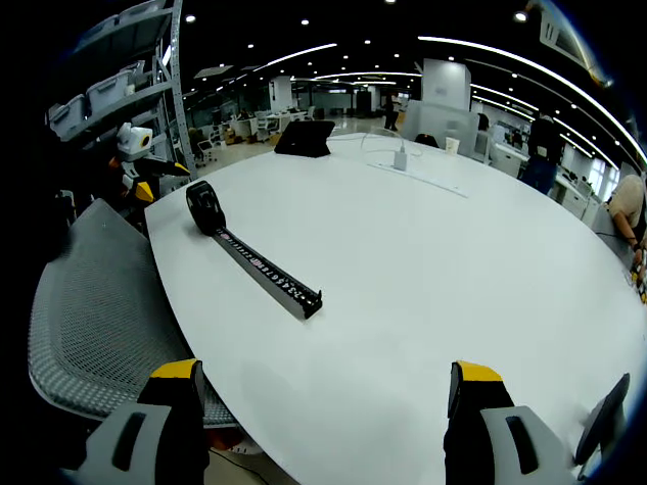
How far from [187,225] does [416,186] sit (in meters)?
0.50

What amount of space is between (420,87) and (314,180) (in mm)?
5759

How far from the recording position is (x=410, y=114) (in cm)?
112.0

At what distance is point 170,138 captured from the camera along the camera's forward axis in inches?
42.14

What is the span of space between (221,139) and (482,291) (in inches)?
217.81

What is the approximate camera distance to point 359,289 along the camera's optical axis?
9.24 inches

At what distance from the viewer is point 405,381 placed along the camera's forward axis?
0.15 meters

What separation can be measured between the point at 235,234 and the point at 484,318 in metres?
0.37

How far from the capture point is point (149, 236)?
1.189ft

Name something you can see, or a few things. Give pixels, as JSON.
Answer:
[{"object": "grey mesh chair", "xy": [91, 325]}]

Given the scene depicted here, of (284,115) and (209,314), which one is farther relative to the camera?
(284,115)

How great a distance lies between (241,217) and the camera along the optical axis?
37.0 centimetres

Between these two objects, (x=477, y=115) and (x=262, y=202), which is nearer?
(x=262, y=202)

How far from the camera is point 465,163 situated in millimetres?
669

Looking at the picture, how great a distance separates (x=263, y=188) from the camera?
466 mm

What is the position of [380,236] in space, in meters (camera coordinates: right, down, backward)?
(0.084, -0.009, -0.310)

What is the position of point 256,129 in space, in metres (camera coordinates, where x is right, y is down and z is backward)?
(-1.452, -2.471, -4.072)

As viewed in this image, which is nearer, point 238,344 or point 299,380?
point 299,380
